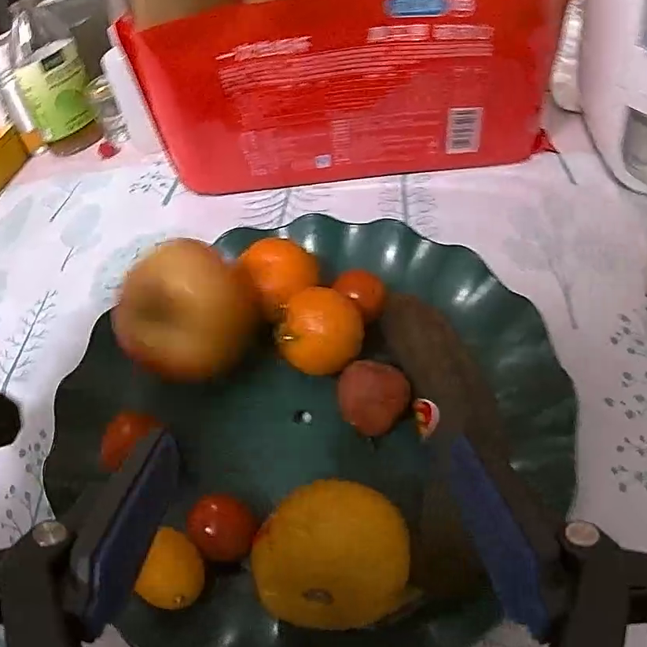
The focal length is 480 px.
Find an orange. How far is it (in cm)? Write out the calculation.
Location: (319, 329)
Edge pixels: (311, 375), (329, 287)
Size in pixels = √((329 - 311)² + (375 - 287)²) = 90 px
True size ≈ 4.0 cm
Distance = focal length · true size / size in pixels = 480 · 4.0 / 90 = 21.3 cm
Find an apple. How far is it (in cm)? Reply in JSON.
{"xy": [185, 310], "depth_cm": 20.3}
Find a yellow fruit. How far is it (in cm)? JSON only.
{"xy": [339, 553], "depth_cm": 13.4}
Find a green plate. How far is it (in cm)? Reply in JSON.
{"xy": [517, 318], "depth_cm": 21.4}
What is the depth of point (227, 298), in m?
0.21
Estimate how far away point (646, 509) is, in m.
0.16
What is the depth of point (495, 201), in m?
0.31
